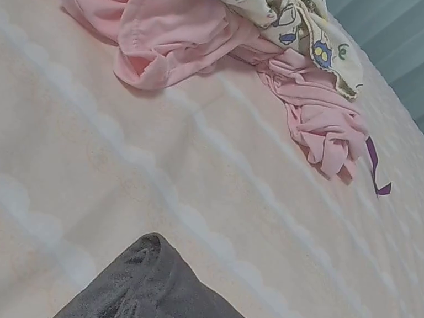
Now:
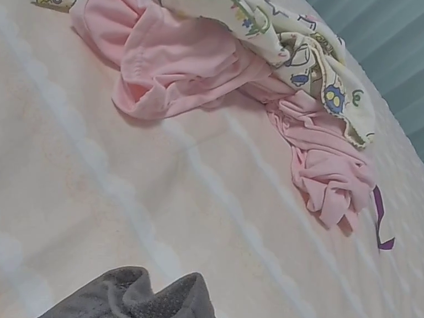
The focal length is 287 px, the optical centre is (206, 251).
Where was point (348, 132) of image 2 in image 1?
[338, 85]
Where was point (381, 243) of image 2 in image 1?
[378, 189]
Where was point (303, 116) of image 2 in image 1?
[293, 73]
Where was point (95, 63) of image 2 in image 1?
[90, 41]
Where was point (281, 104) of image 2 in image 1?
[271, 64]
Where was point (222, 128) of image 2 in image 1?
[220, 92]
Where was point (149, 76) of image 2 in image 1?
[147, 47]
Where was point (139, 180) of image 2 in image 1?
[156, 147]
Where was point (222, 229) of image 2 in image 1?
[237, 187]
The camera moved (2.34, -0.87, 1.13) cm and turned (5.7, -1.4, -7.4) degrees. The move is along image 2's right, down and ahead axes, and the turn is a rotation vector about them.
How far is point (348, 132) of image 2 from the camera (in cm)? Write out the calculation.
Match in image 1: (338, 85)
Lens distortion: too large to triangulate
Depth ≈ 28.9 cm
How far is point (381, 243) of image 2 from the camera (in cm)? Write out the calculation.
Match in image 1: (378, 189)
Lens distortion: too large to triangulate
Depth ≈ 38.5 cm
